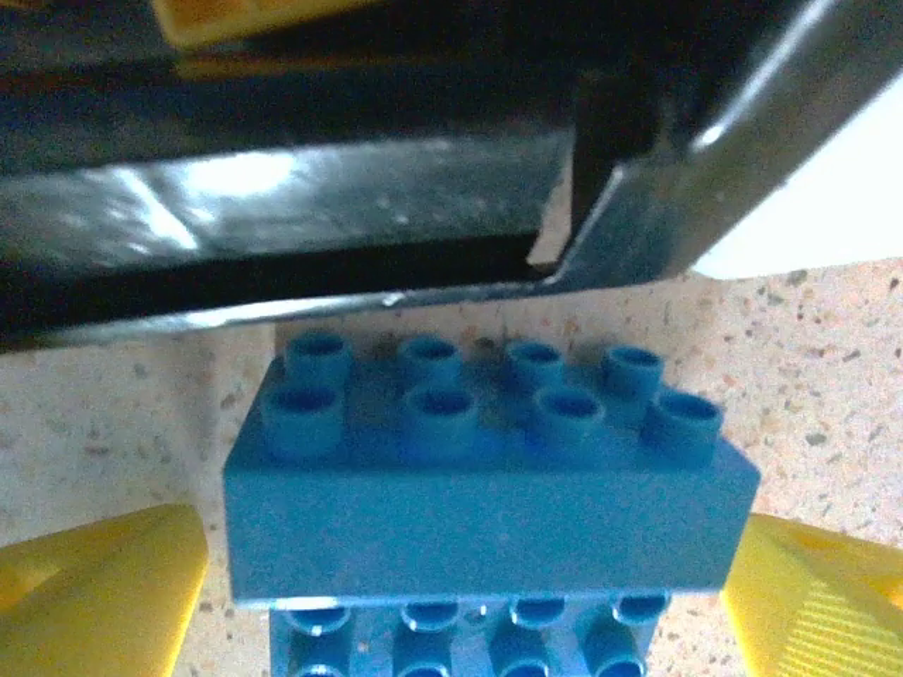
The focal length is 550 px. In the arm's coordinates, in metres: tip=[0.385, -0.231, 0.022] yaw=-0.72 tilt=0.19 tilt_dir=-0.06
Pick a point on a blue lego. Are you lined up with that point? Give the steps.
Blue lego: at (428, 487)
Going straight down, the gripper lands at: (458, 539)
Offset right in the image: about -0.007 m
Offset up in the image: about 0.027 m
Image right, in the arm's axes = (cos(yaw), sin(yaw)) = (cos(-0.72), sin(-0.72)) = (0.752, -0.659)
Image up, in the arm's axes = (-sin(yaw), cos(yaw)) = (0.659, 0.752)
Move = offset right * image right + offset up * image up = -0.007 * (0.752, -0.659) + 0.027 * (0.659, 0.752) = (0.013, 0.025) m
Goal = tip + move = (0.385, -0.231) + (0.013, 0.025) = (0.398, -0.206) m
Length of the move = sqrt(0.013^2 + 0.025^2) = 0.028 m
Lined up (within 0.02 m)? 0.028 >= 0.02, so no
